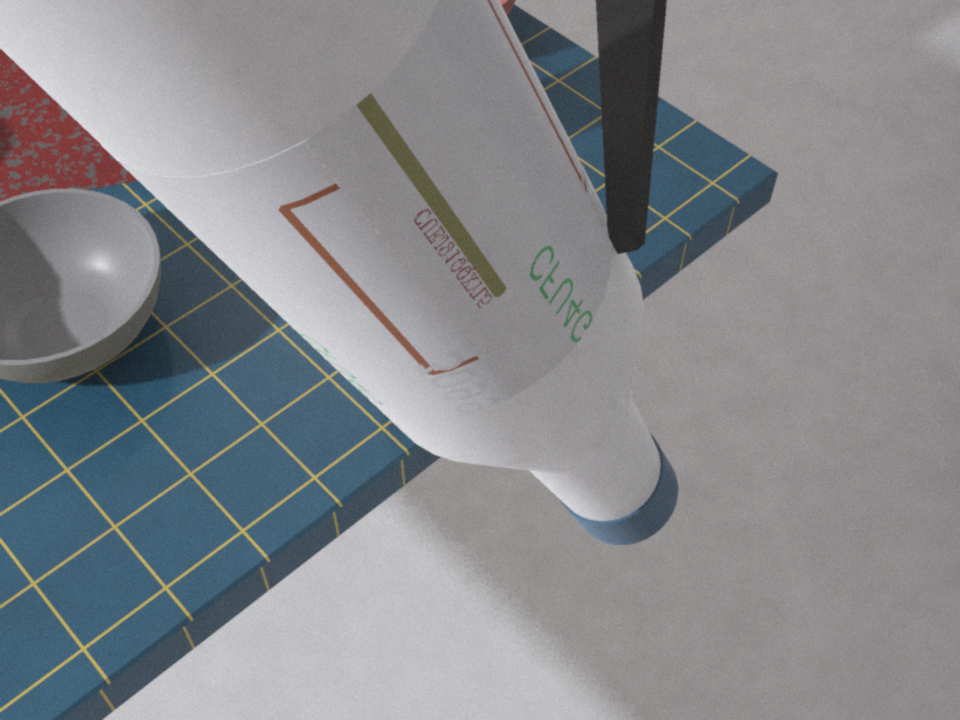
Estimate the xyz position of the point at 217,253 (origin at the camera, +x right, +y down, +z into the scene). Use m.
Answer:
(-0.040, -0.016, 0.176)

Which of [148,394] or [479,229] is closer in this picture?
[479,229]

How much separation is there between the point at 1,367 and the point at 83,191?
4.84 inches

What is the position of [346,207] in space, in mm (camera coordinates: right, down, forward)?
(-18, -21, 156)

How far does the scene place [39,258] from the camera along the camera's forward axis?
65.7 cm

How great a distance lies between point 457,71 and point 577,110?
2.041ft

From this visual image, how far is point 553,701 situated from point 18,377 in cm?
83.1

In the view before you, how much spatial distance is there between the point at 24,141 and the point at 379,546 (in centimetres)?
75.1

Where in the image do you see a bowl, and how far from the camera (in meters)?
(72, 282), 0.660 meters

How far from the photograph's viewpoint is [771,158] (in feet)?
5.854

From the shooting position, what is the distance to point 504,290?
0.183 meters

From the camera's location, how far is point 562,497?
0.286m

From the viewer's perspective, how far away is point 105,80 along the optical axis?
13.4cm

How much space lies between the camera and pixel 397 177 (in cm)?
15.6

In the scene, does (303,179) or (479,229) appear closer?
(303,179)

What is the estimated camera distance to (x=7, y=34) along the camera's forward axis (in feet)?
0.433

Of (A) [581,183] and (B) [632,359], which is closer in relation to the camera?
(A) [581,183]

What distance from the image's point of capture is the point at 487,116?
0.534ft
